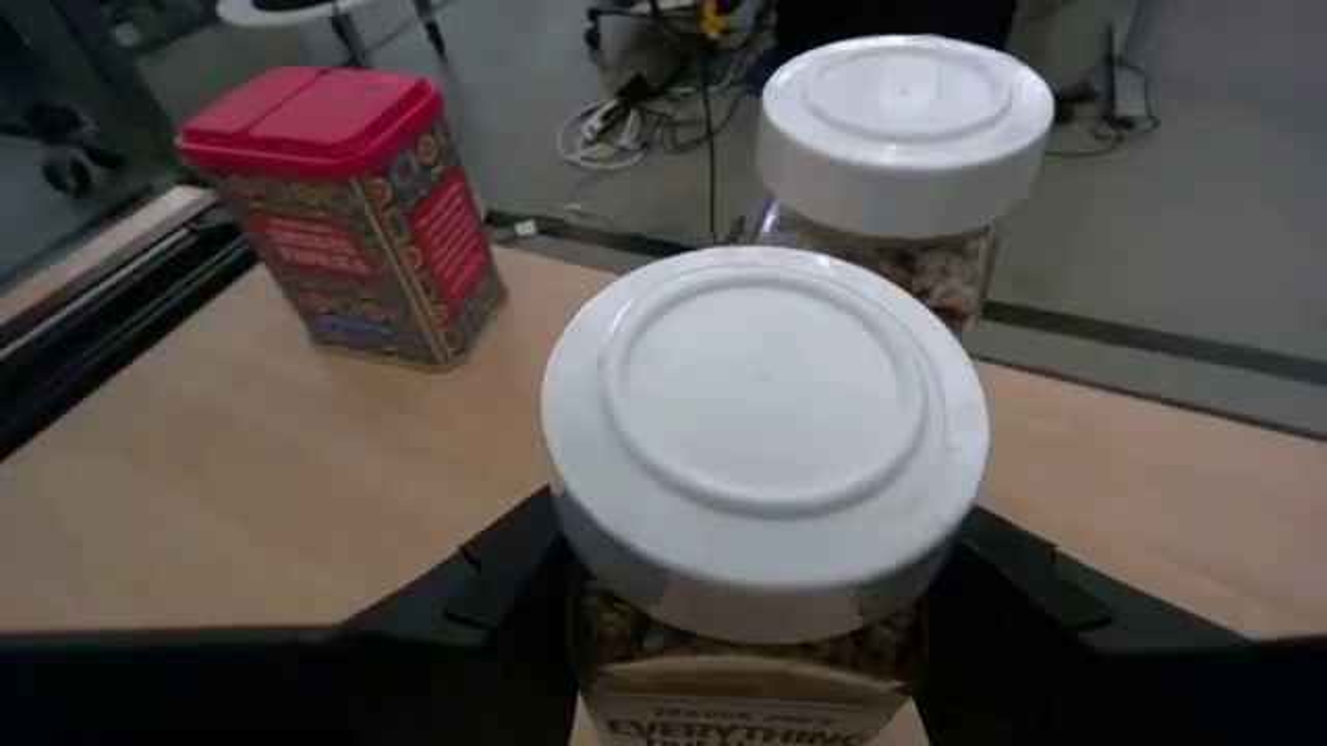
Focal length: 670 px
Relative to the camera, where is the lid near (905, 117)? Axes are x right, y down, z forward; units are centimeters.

(3.6, -4.0, 10.2)

